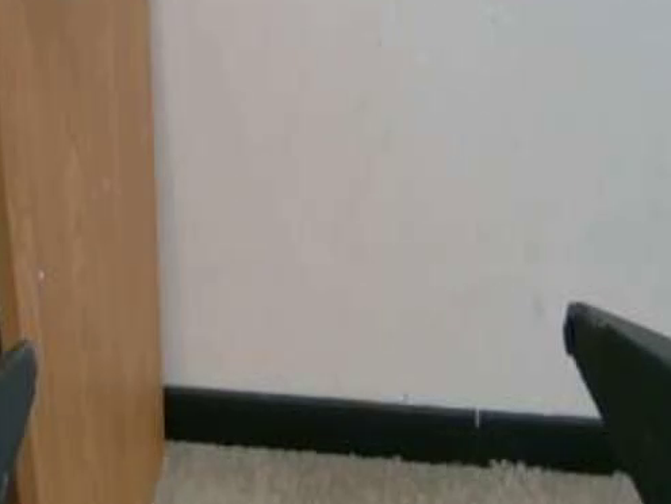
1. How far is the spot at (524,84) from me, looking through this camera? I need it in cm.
69.6
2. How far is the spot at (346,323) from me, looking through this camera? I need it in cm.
76.3
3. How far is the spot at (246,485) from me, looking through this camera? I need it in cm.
73.8
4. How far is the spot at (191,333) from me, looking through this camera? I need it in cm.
75.2
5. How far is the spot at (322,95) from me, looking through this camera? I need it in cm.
68.2
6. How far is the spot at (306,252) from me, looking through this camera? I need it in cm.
73.2
